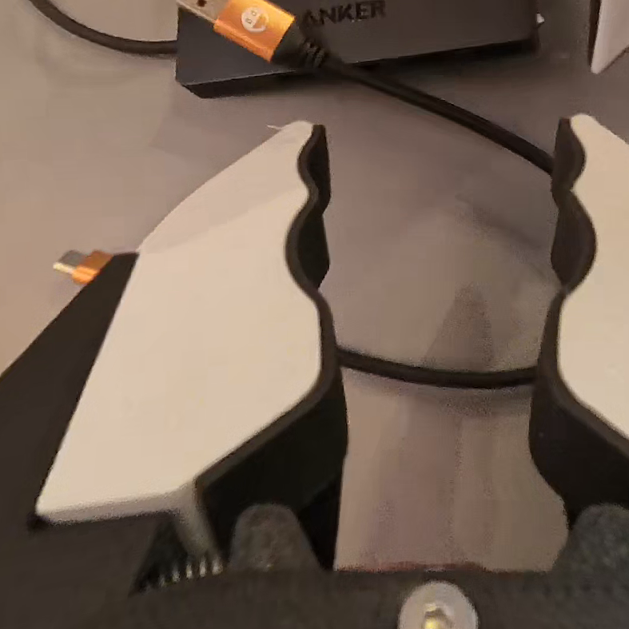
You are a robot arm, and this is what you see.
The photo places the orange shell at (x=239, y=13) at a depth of 17 cm.
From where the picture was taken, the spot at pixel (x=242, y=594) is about 6 cm away.
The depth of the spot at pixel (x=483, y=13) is 16 cm.
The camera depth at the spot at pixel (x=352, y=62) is 17 cm.
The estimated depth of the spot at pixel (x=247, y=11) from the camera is 17 cm.
